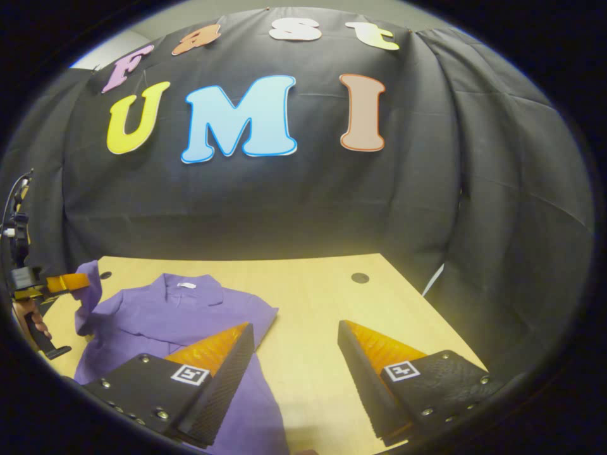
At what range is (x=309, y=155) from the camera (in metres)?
0.52

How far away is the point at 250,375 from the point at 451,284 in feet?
2.16

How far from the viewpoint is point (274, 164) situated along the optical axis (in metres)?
0.52

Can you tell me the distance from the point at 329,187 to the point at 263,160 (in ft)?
0.66

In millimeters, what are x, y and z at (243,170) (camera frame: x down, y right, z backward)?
(-176, -163, -516)

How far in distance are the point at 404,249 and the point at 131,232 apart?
0.96 metres

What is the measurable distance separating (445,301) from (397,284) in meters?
0.29

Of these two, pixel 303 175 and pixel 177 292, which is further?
pixel 303 175

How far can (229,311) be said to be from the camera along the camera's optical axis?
0.36m

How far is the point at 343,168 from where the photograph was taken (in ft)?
1.79

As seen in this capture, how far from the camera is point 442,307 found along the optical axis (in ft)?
1.78

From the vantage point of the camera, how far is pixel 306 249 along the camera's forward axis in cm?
62.8

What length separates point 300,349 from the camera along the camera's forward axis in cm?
29.9

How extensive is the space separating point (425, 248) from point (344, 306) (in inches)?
14.94

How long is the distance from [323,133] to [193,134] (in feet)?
1.22

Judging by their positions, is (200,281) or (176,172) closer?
(200,281)

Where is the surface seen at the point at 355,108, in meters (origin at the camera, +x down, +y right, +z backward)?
(-0.387, 0.152, -0.472)

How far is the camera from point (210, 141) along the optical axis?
47.9 centimetres

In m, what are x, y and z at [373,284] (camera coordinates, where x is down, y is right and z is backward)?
(0.166, 0.184, -0.490)

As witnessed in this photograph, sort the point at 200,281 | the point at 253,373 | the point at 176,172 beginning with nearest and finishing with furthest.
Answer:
the point at 253,373 < the point at 200,281 < the point at 176,172

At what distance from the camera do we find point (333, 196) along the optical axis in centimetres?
57.4

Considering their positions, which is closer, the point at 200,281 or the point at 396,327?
the point at 396,327

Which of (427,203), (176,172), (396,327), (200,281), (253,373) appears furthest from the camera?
(427,203)
